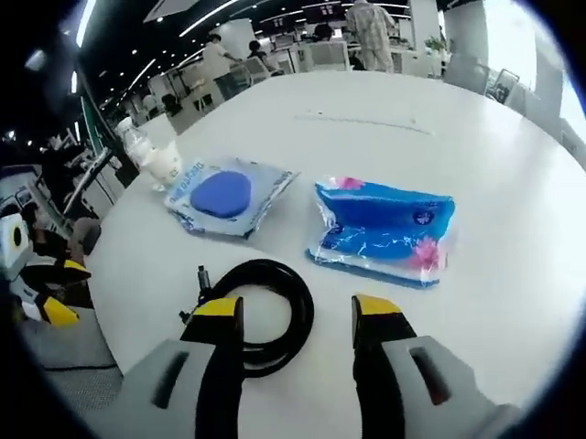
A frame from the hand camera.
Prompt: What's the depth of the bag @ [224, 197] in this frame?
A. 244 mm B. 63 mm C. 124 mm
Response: A

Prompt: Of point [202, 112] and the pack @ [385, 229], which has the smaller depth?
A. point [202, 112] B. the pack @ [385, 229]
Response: B

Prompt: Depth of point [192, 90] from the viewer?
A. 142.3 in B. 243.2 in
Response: A

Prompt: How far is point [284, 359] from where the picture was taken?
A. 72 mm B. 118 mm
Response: B

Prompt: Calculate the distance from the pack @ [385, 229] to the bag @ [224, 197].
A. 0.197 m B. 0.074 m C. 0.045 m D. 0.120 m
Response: A

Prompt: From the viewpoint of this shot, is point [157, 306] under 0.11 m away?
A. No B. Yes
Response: A

